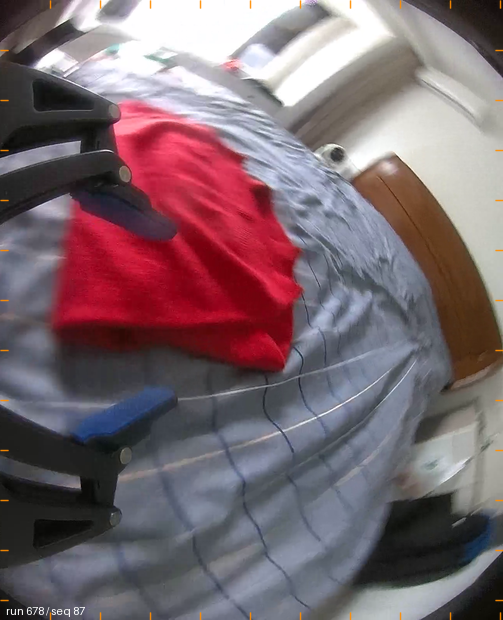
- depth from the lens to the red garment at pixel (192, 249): 18.2 cm
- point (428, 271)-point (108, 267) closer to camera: point (108, 267)
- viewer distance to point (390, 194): 135.6 cm
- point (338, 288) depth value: 38.9 cm
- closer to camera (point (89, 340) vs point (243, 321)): point (89, 340)
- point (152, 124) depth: 21.6 cm
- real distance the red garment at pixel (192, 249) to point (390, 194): 187.5 cm
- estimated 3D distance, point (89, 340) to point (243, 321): 11.6 cm
